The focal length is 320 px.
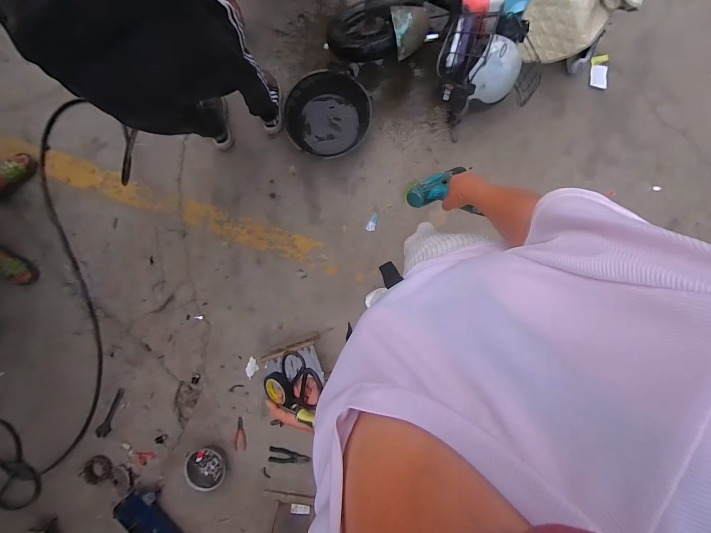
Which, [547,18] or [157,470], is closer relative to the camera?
[547,18]

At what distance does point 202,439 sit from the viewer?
4.525 ft

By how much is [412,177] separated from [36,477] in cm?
189.5

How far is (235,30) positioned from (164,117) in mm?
306

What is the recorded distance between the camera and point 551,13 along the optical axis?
113.3cm

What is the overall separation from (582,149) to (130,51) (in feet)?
5.521

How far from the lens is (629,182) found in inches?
57.10

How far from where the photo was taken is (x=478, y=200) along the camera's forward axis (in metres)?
0.531

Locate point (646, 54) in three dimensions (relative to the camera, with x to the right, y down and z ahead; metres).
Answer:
(1.240, -0.902, 1.364)

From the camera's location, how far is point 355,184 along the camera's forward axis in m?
1.441

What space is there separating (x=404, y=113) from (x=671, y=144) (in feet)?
3.813

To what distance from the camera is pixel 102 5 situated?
72.8cm

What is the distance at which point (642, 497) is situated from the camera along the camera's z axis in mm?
113

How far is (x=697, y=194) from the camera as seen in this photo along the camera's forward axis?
1.384m

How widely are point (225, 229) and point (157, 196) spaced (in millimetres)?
406

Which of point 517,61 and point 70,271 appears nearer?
point 517,61

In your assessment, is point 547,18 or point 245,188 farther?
point 245,188

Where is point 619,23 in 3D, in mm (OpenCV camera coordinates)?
(1124, -1033, 1362)

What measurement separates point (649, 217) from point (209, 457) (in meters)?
2.181

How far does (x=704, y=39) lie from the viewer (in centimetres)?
136.2

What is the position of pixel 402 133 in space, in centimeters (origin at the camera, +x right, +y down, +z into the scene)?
(21.5, -60.6, 146.2)
